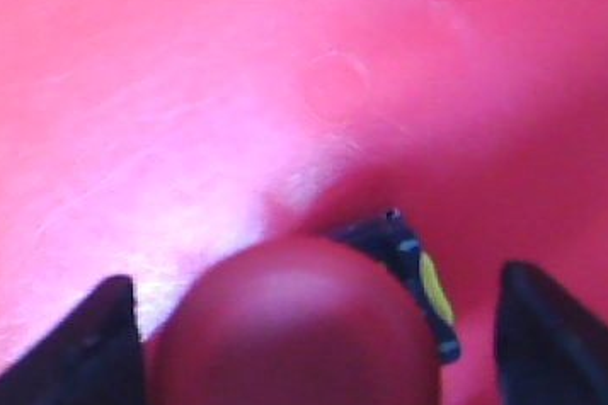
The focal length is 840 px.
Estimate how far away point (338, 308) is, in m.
0.11
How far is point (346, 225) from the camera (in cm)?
18.1
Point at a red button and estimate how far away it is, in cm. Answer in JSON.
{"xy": [295, 378], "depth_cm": 10.5}
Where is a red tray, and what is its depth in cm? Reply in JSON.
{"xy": [114, 21], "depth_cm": 19.3}
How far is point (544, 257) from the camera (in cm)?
17.8
